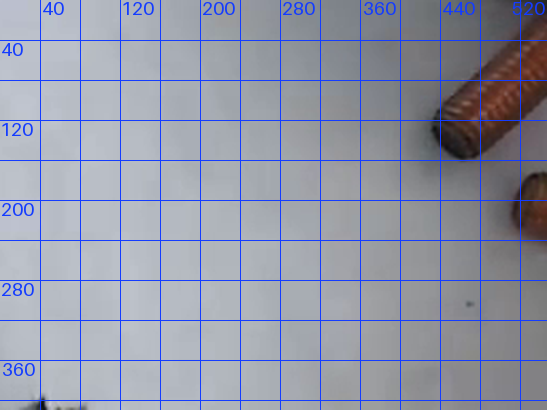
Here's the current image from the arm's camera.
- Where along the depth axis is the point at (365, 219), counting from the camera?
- 16.3 cm.
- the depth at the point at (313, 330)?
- 15.9 cm.
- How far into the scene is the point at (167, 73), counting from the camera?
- 16.8 cm.
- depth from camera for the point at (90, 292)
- 15.9 cm.
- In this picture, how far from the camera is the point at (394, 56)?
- 17.0 cm.
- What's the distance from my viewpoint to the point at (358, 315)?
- 16.0 cm.
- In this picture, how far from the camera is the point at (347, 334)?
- 15.9 cm.
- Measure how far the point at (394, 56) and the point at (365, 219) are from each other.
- 2.9 cm.
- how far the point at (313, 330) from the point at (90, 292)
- 3.8 cm.
